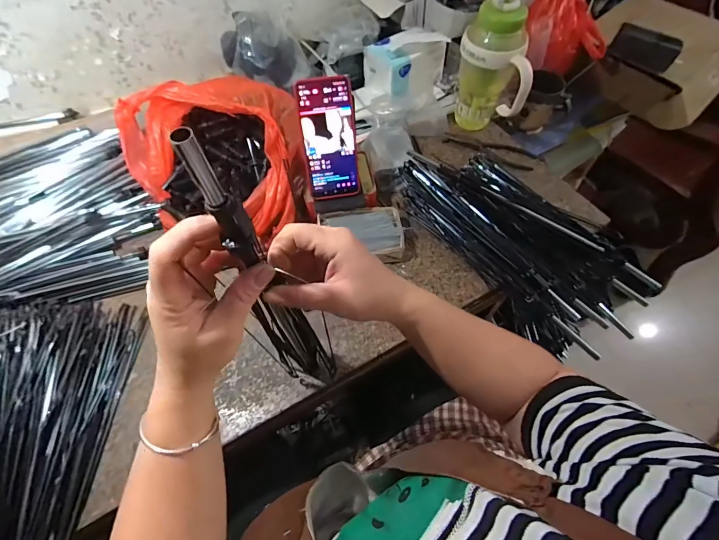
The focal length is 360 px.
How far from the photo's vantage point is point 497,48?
0.609 metres

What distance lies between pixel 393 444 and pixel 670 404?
1.460 m

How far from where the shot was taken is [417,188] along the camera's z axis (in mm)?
606

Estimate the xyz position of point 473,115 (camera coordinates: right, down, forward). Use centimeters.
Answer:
(22.2, -30.2, 71.2)

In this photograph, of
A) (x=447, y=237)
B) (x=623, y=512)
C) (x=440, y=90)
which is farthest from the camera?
(x=440, y=90)

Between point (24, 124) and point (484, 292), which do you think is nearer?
point (484, 292)

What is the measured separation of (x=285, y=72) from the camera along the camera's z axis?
681 mm

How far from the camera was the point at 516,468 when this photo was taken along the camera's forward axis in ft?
0.898

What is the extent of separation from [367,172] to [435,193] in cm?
12.1

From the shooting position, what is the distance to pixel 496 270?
1.830 feet

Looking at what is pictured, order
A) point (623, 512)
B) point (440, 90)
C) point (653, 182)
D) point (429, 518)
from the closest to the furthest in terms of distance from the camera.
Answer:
point (623, 512) → point (429, 518) → point (440, 90) → point (653, 182)

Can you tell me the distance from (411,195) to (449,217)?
0.076 metres

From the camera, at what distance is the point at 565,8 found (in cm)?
75.8

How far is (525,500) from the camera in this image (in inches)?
9.20

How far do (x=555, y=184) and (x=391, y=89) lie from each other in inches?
14.29

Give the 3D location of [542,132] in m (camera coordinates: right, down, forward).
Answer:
(0.421, -0.317, 0.841)

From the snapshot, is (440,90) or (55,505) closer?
(55,505)

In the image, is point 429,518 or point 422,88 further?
point 422,88

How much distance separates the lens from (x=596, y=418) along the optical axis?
10.81 inches

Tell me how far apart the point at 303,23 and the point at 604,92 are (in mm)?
724

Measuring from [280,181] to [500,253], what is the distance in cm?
35.1

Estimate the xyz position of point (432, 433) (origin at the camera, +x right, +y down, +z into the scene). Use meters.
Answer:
(0.111, 0.248, 0.553)

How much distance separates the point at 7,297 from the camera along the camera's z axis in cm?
51.8
